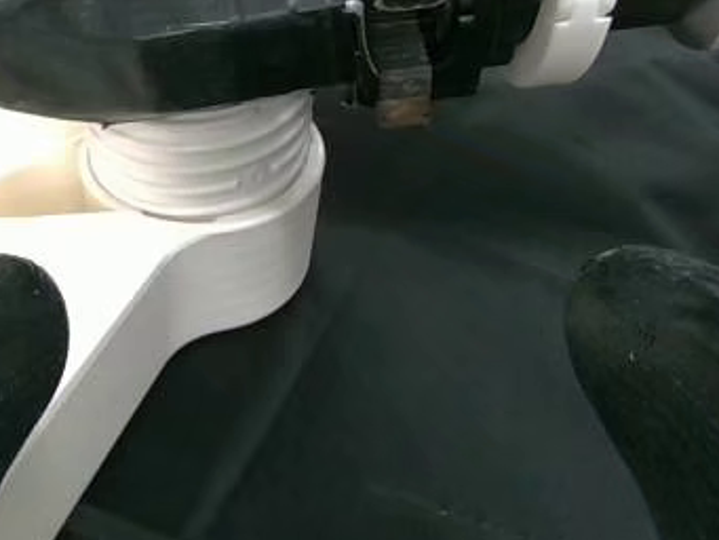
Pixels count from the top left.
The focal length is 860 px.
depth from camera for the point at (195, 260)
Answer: 0.184 m
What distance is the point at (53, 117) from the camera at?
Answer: 0.143 m
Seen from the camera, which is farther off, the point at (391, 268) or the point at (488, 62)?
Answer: The point at (391, 268)
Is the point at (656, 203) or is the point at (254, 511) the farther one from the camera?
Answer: The point at (656, 203)
